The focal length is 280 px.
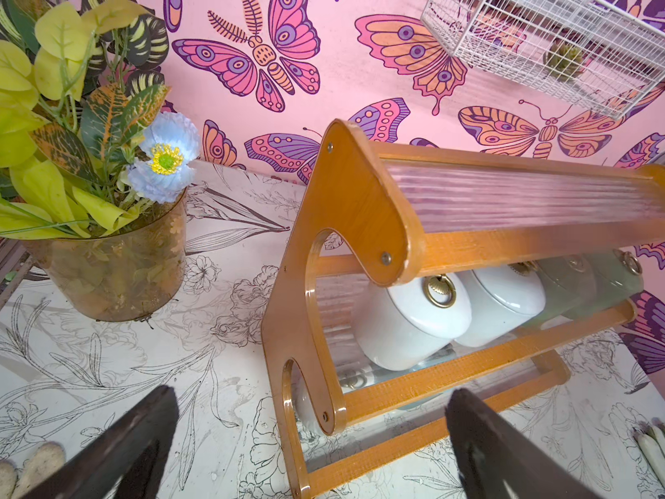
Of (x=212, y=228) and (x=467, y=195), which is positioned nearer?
(x=467, y=195)

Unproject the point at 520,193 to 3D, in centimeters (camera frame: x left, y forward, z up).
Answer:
(-15.6, 24.5, 4.4)

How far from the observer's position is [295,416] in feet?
1.11

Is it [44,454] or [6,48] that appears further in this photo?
[44,454]

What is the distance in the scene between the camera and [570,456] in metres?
0.45

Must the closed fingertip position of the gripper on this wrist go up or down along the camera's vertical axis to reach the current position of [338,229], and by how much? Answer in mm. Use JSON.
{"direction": "up", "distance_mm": 61}

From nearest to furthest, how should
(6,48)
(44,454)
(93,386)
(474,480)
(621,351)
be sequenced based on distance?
(474,480)
(6,48)
(44,454)
(93,386)
(621,351)

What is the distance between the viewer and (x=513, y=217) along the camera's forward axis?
21.8 centimetres

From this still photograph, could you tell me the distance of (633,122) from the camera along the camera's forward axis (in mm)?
621

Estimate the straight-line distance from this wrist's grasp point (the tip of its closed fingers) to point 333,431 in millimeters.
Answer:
132

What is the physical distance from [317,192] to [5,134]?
201 millimetres

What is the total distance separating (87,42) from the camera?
183 mm

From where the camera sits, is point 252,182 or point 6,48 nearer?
point 6,48

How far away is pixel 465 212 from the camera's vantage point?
19.8 centimetres

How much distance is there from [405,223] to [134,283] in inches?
12.03

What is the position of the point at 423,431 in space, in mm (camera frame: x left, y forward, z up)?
(-117, 378, -222)

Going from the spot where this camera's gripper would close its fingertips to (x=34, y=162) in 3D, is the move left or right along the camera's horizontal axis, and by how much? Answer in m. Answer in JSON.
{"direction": "left", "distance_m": 0.208}

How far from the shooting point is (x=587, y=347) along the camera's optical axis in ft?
2.03

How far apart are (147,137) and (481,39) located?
526mm

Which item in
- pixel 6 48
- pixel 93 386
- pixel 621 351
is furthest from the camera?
pixel 621 351

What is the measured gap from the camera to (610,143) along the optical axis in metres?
0.65

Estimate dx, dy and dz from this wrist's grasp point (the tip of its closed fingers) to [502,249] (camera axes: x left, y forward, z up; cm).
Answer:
(-10.6, 7.7, 4.9)

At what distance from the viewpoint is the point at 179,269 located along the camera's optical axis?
1.195 ft

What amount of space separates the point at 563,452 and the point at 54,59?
73.6 cm

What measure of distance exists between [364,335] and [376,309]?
3.1 cm

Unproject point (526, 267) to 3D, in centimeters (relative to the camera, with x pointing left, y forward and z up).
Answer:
(-17.5, 26.6, -1.5)

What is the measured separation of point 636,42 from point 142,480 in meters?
0.68
